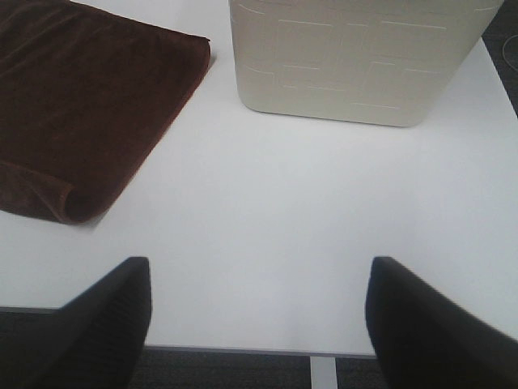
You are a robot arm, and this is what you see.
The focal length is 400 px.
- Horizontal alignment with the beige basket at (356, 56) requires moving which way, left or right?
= right
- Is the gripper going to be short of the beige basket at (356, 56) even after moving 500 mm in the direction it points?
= No.
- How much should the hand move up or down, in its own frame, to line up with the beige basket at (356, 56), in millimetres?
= up 47
